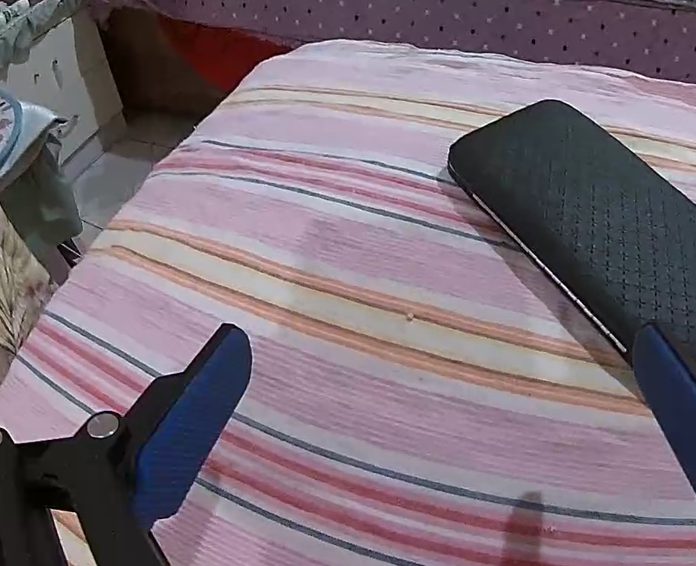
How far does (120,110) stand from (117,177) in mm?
221

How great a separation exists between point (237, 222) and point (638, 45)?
64.2cm

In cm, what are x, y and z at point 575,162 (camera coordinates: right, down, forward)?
(10.3, -5.3, 19.0)

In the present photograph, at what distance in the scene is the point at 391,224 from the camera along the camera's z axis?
0.204 meters

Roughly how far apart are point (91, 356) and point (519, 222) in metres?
0.191

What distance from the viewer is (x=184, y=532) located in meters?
0.137

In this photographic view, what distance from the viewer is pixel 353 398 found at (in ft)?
0.530

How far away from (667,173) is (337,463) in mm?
204

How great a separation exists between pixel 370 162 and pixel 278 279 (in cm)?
7.8

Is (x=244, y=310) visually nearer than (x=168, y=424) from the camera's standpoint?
No

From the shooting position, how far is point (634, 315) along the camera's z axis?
151mm

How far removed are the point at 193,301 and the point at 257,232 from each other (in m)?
0.044

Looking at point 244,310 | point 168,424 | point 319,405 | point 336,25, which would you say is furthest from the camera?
point 336,25

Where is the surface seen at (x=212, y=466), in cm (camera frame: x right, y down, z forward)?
(-4.9, 6.5, 15.1)

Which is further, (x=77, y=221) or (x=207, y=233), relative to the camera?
(x=77, y=221)

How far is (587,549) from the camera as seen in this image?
11.8cm

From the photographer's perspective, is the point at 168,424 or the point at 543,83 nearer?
the point at 168,424

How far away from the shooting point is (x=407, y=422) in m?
0.154

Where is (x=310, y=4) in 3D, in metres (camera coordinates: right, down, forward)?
(-0.085, -0.477, 0.717)

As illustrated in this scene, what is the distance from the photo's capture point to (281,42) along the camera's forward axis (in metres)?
0.805

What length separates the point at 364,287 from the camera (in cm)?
18.7

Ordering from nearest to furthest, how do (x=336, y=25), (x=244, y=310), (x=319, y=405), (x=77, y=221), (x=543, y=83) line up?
(x=319, y=405) < (x=244, y=310) < (x=543, y=83) < (x=77, y=221) < (x=336, y=25)

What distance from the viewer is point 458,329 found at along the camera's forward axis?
17.2 centimetres
